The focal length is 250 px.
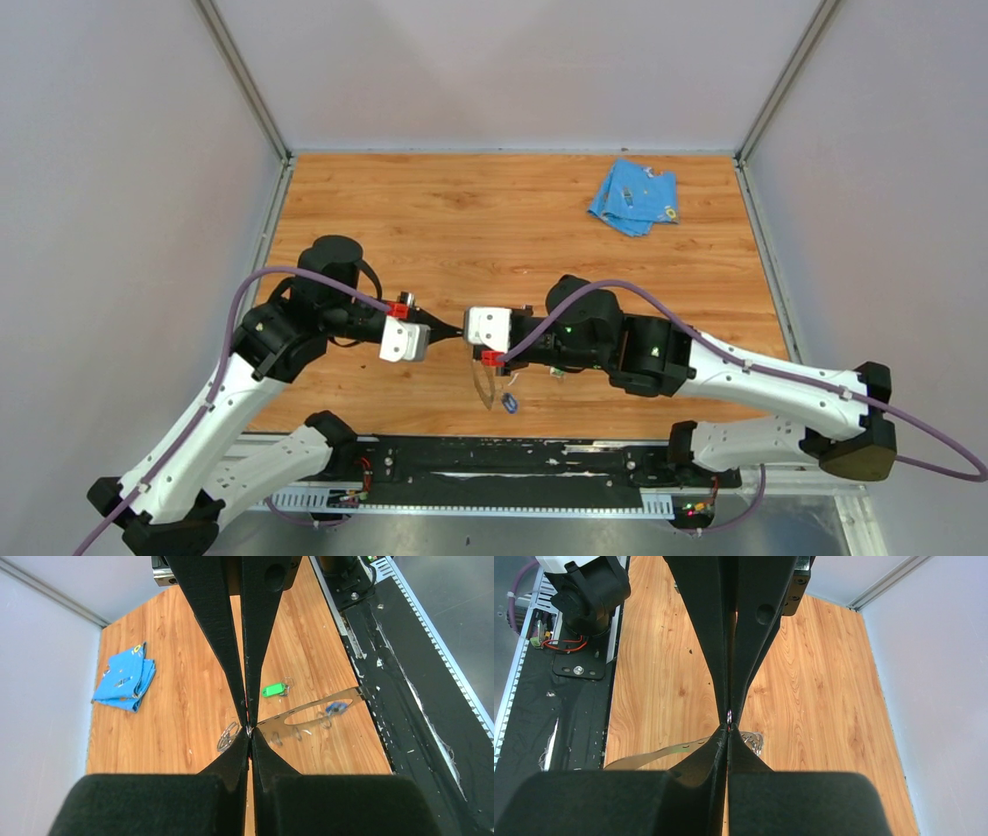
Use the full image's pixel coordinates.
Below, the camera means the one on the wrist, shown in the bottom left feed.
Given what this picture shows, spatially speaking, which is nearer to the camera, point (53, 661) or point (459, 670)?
point (459, 670)

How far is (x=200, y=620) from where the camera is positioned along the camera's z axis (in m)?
0.10

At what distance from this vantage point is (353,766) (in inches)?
14.96

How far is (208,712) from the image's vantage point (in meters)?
0.54

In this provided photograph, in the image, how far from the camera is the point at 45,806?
0.58 meters

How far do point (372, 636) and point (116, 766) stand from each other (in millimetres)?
637

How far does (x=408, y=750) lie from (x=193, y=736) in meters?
0.39

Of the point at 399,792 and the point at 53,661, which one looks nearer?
the point at 399,792

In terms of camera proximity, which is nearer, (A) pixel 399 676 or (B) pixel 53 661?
(A) pixel 399 676

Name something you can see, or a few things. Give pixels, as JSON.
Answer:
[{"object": "keyring", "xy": [273, 690]}]

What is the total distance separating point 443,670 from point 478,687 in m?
0.05

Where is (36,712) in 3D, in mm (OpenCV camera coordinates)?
(-549, 34, 633)

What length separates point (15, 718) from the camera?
591 millimetres

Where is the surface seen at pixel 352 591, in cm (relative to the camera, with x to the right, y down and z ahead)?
(18.9, -20.0, 46.6)

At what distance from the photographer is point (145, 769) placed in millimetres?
573

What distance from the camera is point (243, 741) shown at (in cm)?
11.8

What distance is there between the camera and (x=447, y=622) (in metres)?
0.38
